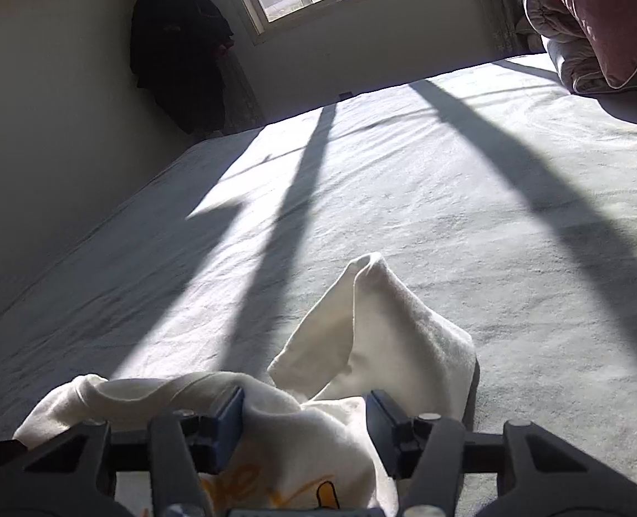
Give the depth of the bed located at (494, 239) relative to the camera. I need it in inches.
14.4
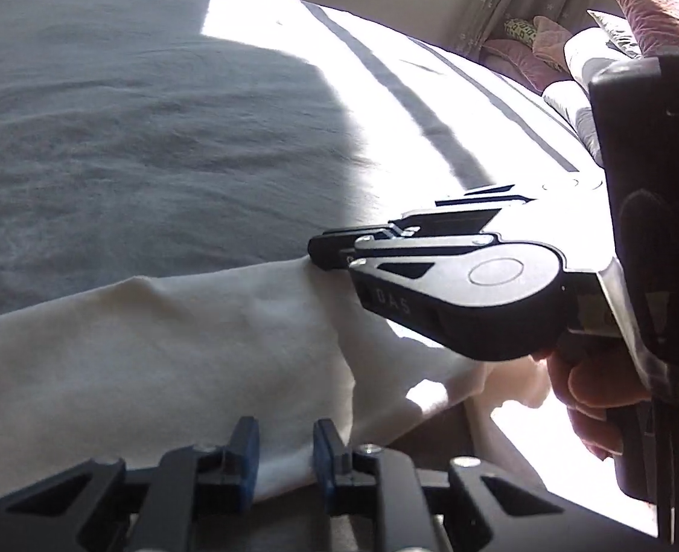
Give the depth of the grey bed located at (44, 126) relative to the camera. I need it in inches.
9.9
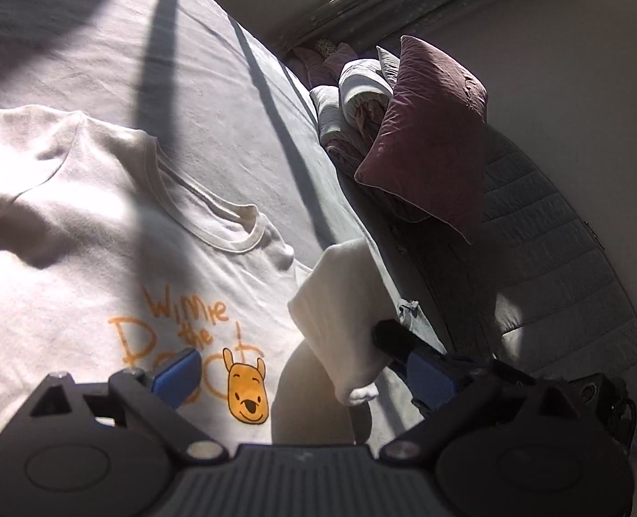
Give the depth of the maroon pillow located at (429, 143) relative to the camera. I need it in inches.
33.2
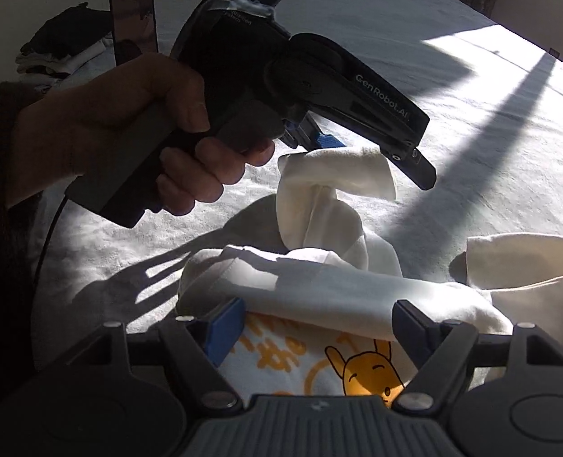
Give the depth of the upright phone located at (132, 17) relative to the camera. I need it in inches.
16.5
